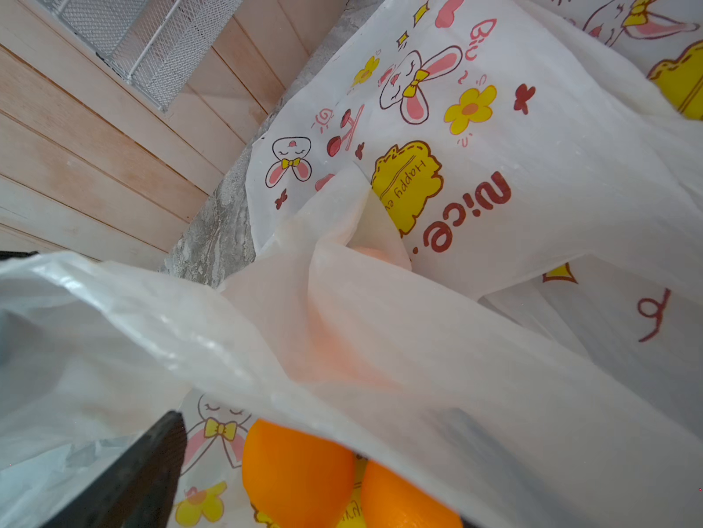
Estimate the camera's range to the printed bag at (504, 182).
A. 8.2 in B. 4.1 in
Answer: A
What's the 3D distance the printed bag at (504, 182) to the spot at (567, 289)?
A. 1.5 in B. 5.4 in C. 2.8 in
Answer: C
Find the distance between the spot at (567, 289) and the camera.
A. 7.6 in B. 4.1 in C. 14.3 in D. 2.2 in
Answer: A
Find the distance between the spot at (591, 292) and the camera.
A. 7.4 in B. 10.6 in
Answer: A
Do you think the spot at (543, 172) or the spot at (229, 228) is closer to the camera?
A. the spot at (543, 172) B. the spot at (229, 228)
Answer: A
